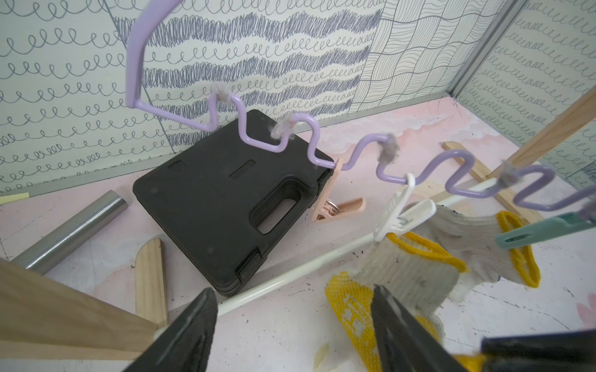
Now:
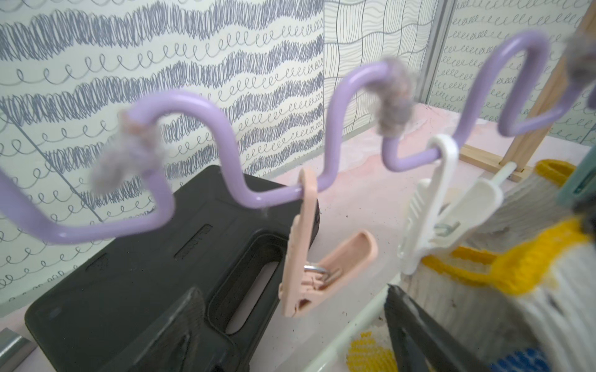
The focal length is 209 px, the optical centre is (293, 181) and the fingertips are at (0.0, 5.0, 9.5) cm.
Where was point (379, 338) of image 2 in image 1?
[351, 275]
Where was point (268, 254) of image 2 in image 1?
[289, 193]
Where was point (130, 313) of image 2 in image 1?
[202, 204]
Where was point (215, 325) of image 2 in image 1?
[253, 226]
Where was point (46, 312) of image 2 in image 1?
[148, 189]
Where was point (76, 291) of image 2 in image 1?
[164, 181]
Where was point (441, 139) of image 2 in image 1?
[409, 175]
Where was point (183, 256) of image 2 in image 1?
[235, 178]
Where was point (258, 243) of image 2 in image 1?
[286, 184]
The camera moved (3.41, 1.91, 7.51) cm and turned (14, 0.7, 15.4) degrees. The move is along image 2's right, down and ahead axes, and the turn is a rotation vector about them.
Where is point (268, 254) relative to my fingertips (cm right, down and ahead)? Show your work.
In image 1: (289, 193)
Lens distortion: small
With the camera's turn undone = (289, 193) rotated by (-14, -0.7, -15.4) degrees = (297, 246)
Disparity in x = 297 − 268 = 29 px
Pixels from centre = 297 − 293 = 4 px
Depth = (focal length × move right − pixels from centre × move ahead) ÷ disparity = (209 × 3.41 − 4 × 7.51) ÷ 29 = (712.69 − 30.04) ÷ 29 = 682.65 ÷ 29 = 23.5 cm
Right of the camera ≈ -2.8 cm
Down from the camera ≈ 7.8 cm
Offset = (right, down, depth) − fingertips = (-2.8, 7.8, 23.5) − (0.0, 5.0, 9.5) = (-2.8, 2.8, 14.0) cm
Between the fingers? no
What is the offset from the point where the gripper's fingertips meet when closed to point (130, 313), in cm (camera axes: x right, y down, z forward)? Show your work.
In image 1: (202, 204)
Lens distortion: small
With the camera's turn undone = (202, 204) rotated by (-14, -0.7, -15.4) degrees = (209, 284)
Disparity in x = 209 − 130 = 79 px
Pixels from centre = 209 − 293 = -84 px
Depth = (focal length × move right − pixels from centre × move ahead) ÷ disparity = (209 × 3.41 − (-84) × 7.51) ÷ 79 = (712.69 − (-630.84)) ÷ 79 = 1343.53 ÷ 79 = 17.0 cm
Right of the camera ≈ -13.3 cm
Down from the camera ≈ 10.1 cm
Offset = (right, down, depth) − fingertips = (-13.3, 10.1, 17.0) − (0.0, 5.0, 9.5) = (-13.3, 5.1, 7.5) cm
Between the fingers? no
